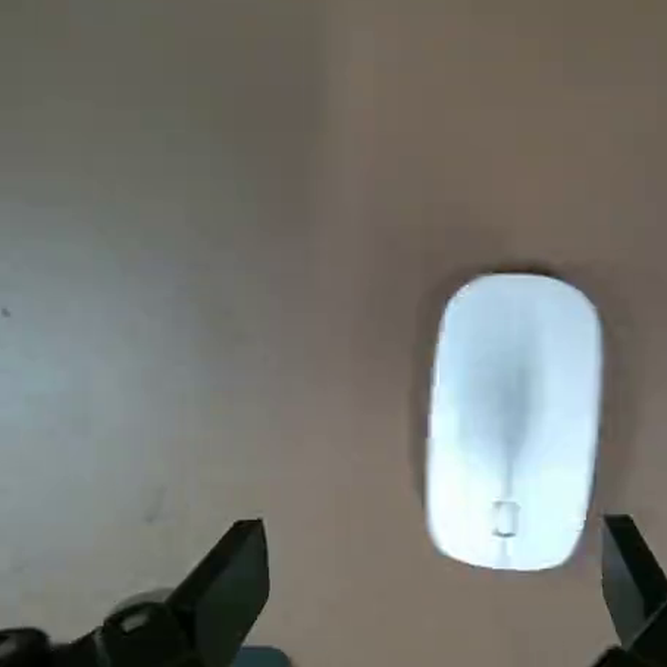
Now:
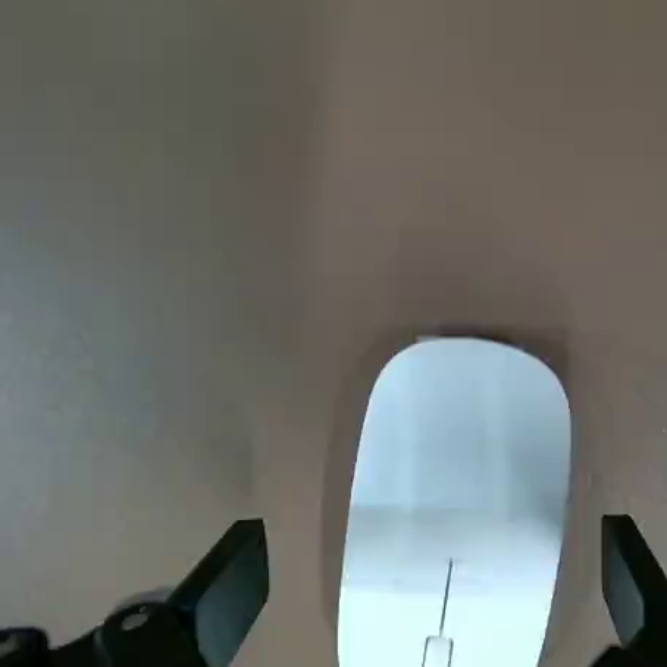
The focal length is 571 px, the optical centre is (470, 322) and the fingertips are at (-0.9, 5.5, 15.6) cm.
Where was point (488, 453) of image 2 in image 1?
[534, 384]
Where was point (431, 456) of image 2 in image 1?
[488, 389]
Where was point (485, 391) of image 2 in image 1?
[531, 324]
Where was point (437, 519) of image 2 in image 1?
[494, 447]
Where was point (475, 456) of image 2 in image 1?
[523, 387]
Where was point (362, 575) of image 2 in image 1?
[441, 491]
